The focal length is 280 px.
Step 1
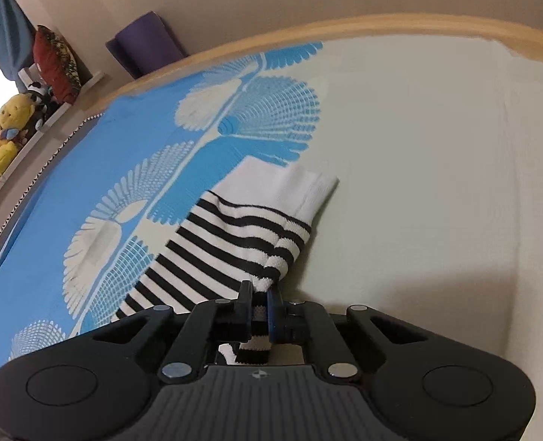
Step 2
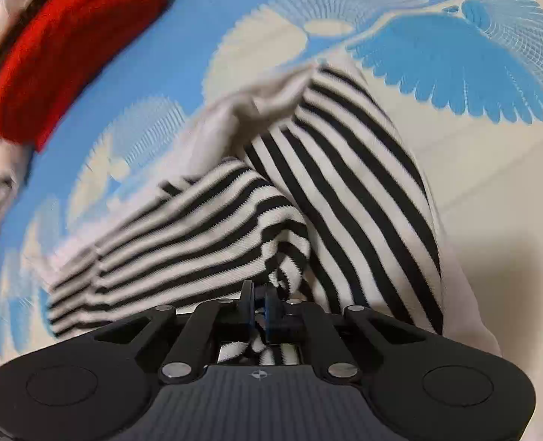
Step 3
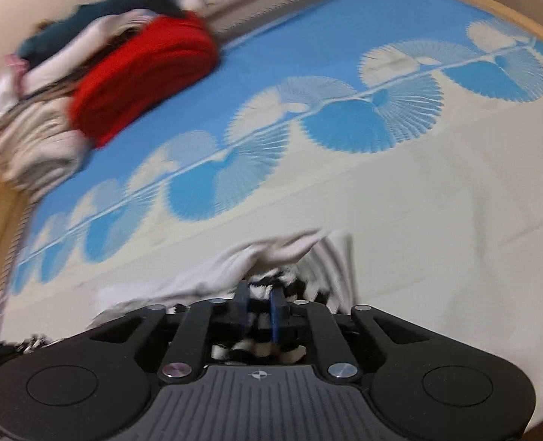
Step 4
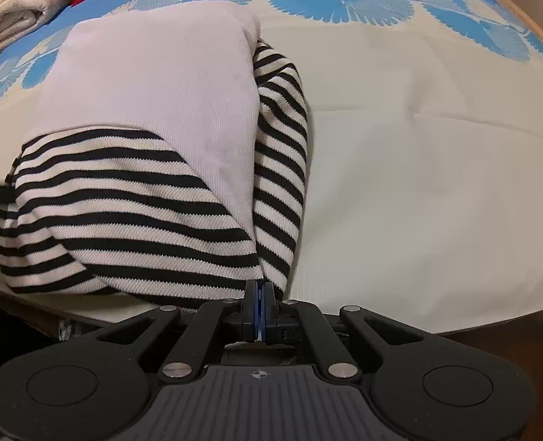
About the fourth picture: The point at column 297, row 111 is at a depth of 0.219 m.
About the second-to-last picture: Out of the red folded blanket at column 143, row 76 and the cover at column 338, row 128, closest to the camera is the cover.
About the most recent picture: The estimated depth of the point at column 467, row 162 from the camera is 0.214 m.
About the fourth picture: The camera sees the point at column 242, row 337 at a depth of 0.091 m.
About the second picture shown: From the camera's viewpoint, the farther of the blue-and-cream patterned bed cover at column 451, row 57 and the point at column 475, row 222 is the blue-and-cream patterned bed cover at column 451, row 57.
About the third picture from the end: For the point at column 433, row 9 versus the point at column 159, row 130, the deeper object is the point at column 159, row 130.
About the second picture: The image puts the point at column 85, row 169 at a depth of 0.389 m.
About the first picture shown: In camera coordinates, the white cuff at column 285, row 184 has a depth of 0.215 m.
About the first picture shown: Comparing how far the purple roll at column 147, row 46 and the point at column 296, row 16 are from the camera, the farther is the purple roll at column 147, row 46.
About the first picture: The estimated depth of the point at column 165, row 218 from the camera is 0.273 m.
